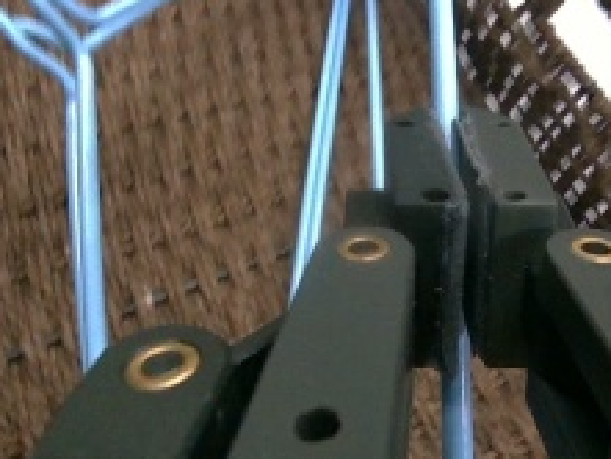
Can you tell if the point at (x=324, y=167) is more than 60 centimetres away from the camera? No.
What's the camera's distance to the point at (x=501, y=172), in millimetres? About 92 millimetres.
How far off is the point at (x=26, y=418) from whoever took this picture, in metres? Close to 0.193 metres.
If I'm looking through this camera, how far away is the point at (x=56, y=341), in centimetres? Its depth is about 20.5 centimetres.
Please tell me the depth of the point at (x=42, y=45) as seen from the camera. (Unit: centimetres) It's roughly 25.8 centimetres from the lens.
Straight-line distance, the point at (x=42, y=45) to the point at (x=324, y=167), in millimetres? Straight line: 122 millimetres.
